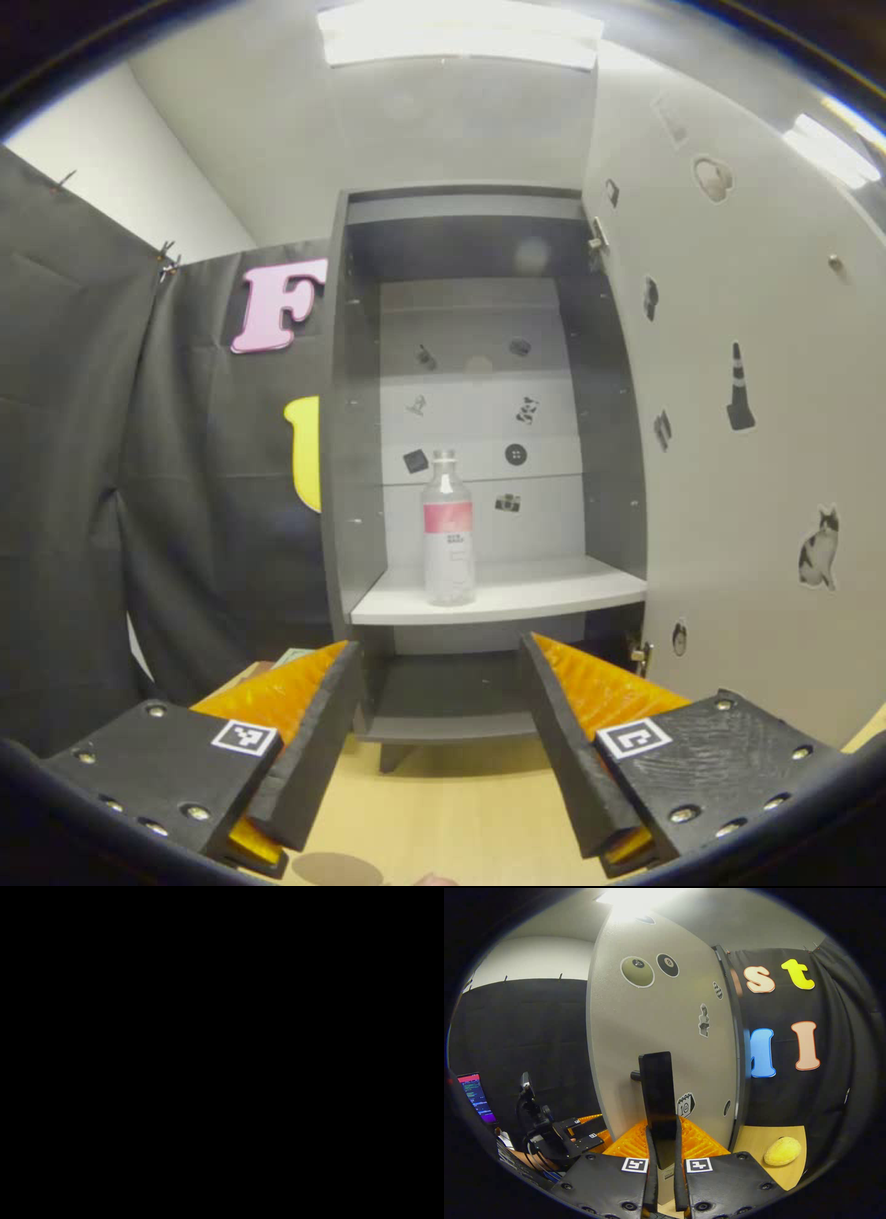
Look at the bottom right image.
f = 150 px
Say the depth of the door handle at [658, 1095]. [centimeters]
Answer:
It's 11.3 cm away.
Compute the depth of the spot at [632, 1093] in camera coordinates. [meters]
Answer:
Maybe 0.124 m.
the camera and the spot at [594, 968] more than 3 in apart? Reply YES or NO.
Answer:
YES
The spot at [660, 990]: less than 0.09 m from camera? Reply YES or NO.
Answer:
NO
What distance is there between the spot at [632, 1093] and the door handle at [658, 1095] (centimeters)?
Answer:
The distance is about 2.6 cm.
